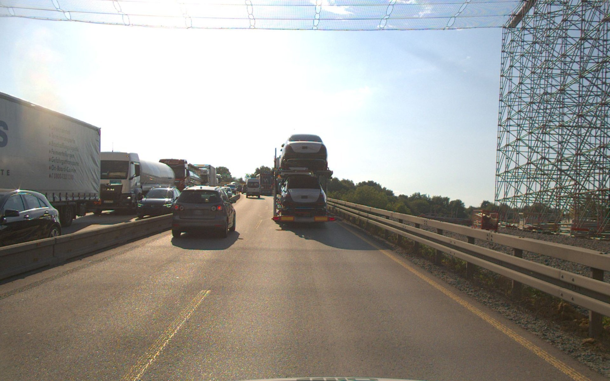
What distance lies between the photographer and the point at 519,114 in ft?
124

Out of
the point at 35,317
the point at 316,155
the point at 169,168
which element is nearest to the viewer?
the point at 35,317

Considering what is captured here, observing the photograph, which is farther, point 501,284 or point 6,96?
point 6,96

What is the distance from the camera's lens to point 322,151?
20.2m

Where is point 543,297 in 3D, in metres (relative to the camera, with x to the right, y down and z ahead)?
(2.82, 1.27, 6.21)

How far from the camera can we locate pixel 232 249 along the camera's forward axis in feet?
43.8

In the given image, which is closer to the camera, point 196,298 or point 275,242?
point 196,298

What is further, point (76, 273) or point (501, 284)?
point (76, 273)

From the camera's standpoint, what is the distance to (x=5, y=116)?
582 inches

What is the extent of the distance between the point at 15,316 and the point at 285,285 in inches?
151

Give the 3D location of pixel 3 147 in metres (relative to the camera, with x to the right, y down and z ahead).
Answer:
(-8.76, -1.09, 14.68)

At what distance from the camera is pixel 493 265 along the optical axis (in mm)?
7809

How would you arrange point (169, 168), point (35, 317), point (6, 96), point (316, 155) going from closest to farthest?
point (35, 317) < point (6, 96) < point (316, 155) < point (169, 168)

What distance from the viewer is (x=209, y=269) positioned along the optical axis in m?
9.94

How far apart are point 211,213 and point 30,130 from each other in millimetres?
6516

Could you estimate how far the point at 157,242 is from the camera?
580 inches

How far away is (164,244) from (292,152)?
7.42 meters

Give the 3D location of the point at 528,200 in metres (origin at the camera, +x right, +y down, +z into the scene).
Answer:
(14.86, 0.82, 34.84)

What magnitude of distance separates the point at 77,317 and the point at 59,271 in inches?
151

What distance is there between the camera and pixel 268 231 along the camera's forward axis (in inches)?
746

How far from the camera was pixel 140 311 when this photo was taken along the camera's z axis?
6452mm

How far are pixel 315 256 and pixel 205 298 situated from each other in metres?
5.20

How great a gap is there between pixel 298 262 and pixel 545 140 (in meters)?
26.6
